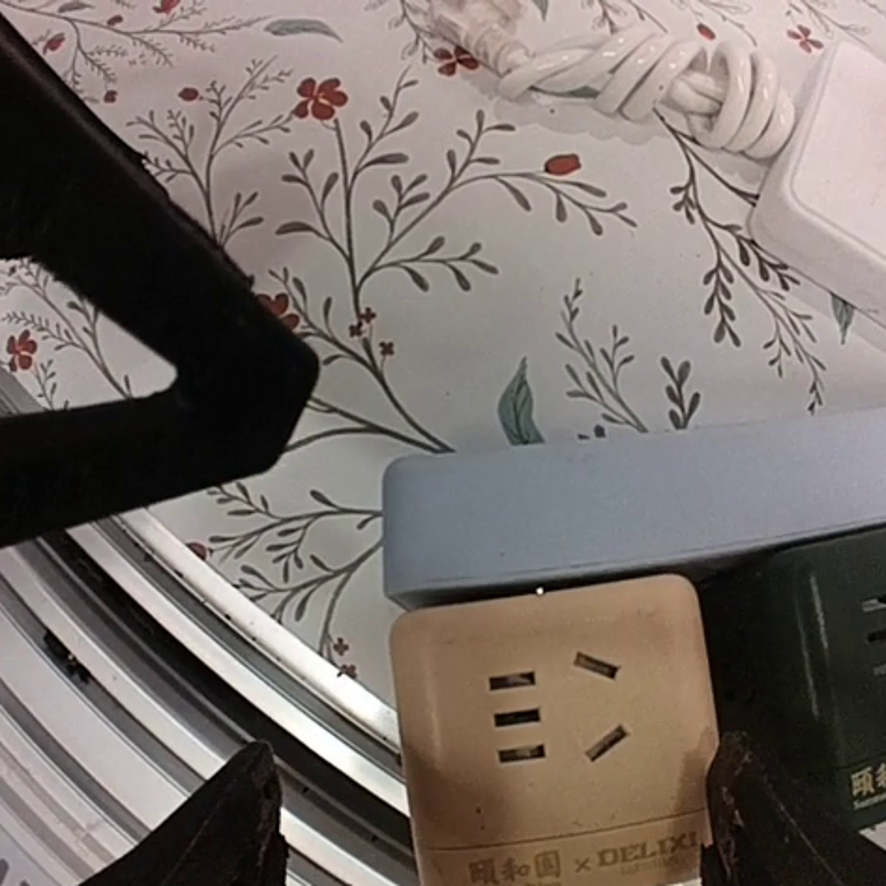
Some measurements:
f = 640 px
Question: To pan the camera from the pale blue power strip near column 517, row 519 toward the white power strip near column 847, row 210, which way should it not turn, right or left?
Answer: left

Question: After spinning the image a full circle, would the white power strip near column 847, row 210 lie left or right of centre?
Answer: right

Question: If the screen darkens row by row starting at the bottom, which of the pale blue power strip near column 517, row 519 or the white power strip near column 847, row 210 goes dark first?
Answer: the pale blue power strip

